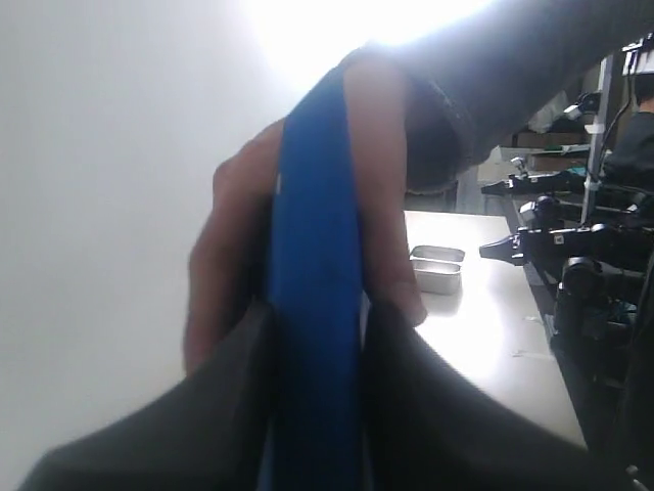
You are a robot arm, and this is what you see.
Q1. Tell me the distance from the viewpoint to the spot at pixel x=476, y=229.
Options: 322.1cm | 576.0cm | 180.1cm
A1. 180.1cm

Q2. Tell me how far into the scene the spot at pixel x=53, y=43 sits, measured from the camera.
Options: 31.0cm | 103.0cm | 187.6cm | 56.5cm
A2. 56.5cm

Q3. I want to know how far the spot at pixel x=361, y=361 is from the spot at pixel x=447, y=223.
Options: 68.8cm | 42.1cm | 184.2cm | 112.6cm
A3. 184.2cm

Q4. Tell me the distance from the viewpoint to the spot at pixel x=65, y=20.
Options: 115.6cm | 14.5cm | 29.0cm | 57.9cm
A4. 57.9cm

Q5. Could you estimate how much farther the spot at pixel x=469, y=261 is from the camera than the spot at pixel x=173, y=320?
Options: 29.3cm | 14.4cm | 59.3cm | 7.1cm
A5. 59.3cm

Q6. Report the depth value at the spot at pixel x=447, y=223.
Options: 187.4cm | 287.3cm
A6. 187.4cm

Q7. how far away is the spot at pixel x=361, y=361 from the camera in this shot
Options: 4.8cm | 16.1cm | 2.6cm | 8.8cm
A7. 8.8cm

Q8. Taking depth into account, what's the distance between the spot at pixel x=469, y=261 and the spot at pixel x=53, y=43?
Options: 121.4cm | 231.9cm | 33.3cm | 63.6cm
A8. 121.4cm

